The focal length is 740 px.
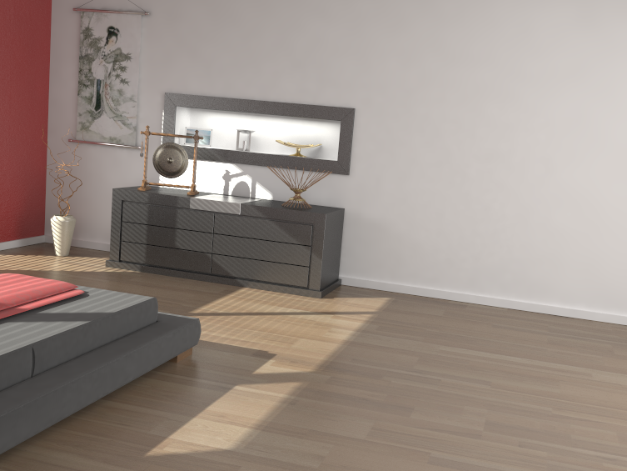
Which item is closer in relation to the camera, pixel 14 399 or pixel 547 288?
pixel 14 399

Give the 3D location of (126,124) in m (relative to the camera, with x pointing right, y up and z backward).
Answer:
(-1.54, 0.92, -6.22)

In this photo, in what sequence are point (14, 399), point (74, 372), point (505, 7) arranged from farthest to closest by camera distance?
1. point (505, 7)
2. point (74, 372)
3. point (14, 399)

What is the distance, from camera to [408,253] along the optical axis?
18.5 ft

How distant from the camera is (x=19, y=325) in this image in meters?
3.03

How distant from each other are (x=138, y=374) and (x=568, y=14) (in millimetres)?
3801

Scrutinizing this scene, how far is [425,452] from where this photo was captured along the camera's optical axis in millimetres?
2830

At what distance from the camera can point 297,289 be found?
5.32 meters

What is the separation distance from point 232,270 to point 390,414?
252cm

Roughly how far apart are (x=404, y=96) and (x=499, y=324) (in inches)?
72.3

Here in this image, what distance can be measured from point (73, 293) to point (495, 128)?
3213mm

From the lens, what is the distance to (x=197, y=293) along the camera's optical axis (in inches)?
203

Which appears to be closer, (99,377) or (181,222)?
(99,377)

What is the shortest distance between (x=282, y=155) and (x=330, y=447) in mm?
3355

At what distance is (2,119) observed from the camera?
19.5ft

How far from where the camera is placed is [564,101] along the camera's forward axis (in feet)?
16.9

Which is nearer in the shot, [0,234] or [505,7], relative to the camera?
[505,7]

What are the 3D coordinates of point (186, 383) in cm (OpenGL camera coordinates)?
(-57, -67, -340)

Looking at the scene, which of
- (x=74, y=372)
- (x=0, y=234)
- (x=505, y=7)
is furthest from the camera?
(x=0, y=234)

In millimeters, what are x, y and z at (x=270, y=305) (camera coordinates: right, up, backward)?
(-287, -467, -4958)

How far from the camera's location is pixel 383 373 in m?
3.74

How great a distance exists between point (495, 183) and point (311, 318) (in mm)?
1765

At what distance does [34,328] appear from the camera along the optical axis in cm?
301
